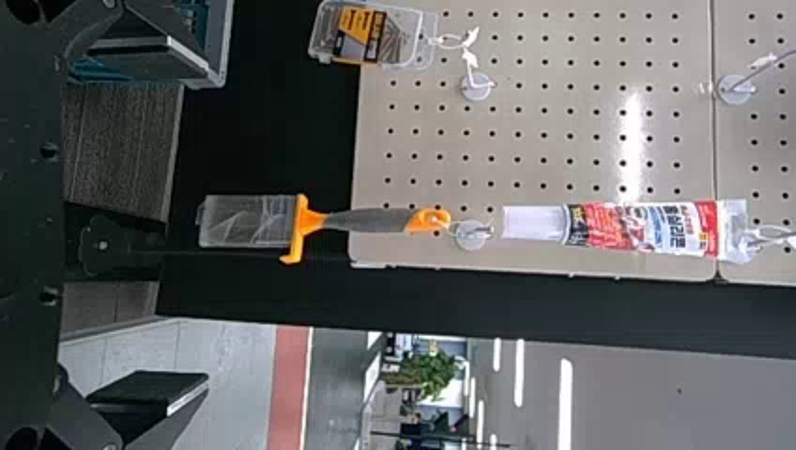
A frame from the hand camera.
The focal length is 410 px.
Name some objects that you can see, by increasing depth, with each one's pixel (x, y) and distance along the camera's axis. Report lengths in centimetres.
- red and white tube: [718, 229]; 34.6 cm
- orange and gray brush: [226, 220]; 38.0 cm
- clear plastic box: [224, 220]; 38.1 cm
- clear plastic box: [408, 30]; 38.9 cm
- beige pegboard: [755, 141]; 44.2 cm
- metal pegboard hook: [738, 89]; 44.3 cm
- metal pegboard hook: [472, 235]; 44.9 cm
- beige pegboard: [601, 100]; 45.7 cm
- green potted plant: [430, 374]; 316.8 cm

